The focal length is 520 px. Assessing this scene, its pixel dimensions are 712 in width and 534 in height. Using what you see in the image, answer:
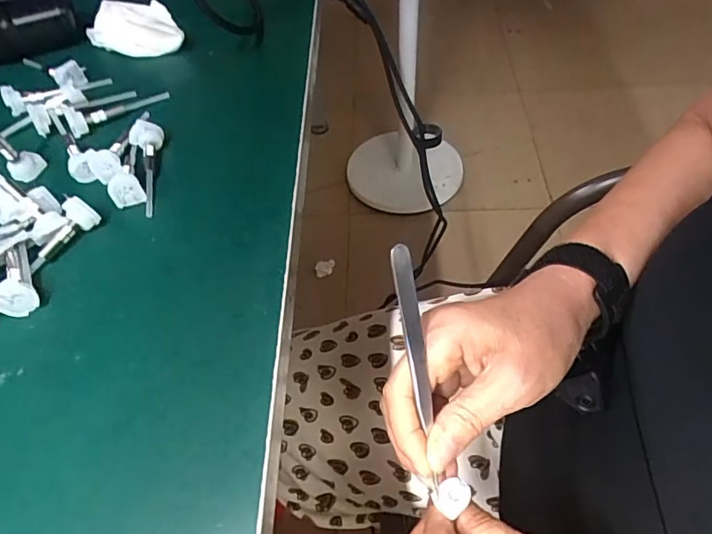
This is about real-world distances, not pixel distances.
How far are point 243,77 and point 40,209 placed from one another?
16.1cm

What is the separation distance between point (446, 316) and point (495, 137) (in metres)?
1.131

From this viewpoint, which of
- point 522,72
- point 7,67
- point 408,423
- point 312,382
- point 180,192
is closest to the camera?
point 408,423

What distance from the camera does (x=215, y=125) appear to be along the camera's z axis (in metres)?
0.346

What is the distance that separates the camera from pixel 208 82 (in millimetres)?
378

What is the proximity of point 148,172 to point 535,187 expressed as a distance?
109.8 centimetres

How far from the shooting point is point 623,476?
295 mm

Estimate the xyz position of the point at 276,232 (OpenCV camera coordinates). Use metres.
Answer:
(-0.043, -0.019, 0.282)

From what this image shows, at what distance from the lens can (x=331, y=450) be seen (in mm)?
474

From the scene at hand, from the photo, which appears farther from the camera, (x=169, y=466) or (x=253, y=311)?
(x=253, y=311)

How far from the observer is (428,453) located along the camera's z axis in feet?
0.813

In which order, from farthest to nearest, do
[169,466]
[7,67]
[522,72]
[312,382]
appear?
[522,72]
[312,382]
[7,67]
[169,466]

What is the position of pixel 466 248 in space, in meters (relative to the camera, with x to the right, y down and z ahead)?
(0.260, -0.043, 1.210)

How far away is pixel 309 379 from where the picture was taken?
497mm

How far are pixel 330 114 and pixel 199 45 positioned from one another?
108.9 cm

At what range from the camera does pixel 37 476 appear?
20.8 cm

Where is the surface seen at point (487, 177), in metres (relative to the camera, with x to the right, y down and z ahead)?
(0.315, -0.214, 1.230)

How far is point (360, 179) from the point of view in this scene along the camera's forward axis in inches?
46.48

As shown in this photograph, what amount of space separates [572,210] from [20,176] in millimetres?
437

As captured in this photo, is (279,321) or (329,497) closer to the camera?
(279,321)

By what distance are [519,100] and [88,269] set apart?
1.327 metres

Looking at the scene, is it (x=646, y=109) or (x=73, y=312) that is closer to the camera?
(x=73, y=312)

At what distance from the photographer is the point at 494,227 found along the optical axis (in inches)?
47.27
